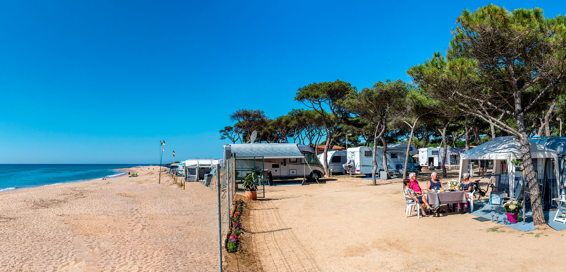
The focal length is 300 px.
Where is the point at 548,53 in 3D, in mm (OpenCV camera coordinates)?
(5215, -1624, 5969)

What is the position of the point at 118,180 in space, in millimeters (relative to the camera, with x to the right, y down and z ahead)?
(-18080, 4857, 33375)

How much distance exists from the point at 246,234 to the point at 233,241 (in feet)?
3.55

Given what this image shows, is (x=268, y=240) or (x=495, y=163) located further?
(x=495, y=163)

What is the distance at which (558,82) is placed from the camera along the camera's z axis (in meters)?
6.10

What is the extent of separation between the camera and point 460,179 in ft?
30.7

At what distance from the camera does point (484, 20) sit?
6000 mm

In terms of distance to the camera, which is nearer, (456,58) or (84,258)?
(84,258)

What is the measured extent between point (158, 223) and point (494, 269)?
24.8 ft

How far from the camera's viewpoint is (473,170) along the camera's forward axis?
20344 millimetres

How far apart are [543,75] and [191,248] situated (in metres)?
7.50

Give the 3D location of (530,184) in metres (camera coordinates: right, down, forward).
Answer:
(4.78, 0.93, 5.88)

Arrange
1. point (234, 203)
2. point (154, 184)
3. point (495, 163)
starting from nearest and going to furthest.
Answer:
1. point (234, 203)
2. point (495, 163)
3. point (154, 184)

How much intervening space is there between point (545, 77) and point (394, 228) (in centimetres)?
431

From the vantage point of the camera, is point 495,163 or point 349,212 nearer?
point 349,212

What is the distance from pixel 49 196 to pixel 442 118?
20.2 meters

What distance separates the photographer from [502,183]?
9.12 m

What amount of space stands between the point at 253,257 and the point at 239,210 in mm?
3047

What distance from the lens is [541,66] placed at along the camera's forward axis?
604cm

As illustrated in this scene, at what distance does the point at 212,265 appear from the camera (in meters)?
4.80

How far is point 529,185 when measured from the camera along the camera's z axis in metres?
5.93

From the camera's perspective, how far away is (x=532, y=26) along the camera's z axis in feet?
19.0

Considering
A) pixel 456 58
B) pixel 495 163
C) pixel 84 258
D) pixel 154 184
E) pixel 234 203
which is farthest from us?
pixel 154 184
